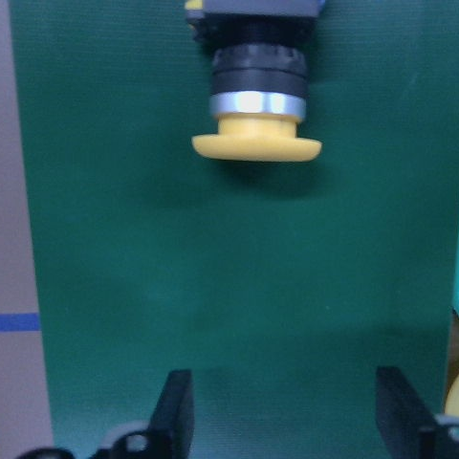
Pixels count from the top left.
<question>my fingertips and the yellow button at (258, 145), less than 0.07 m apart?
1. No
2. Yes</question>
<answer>1.</answer>
